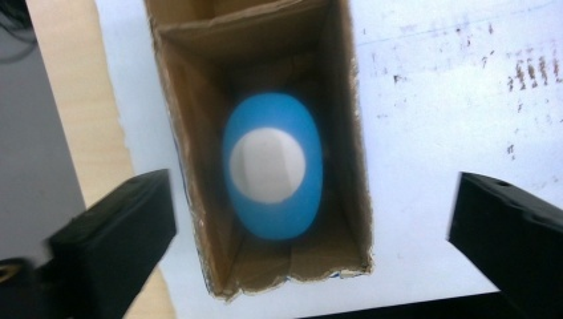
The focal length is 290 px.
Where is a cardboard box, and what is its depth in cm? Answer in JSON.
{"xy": [255, 35], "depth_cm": 18.2}
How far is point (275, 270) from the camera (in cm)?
18.1
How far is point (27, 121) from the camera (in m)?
1.030
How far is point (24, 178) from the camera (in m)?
1.059
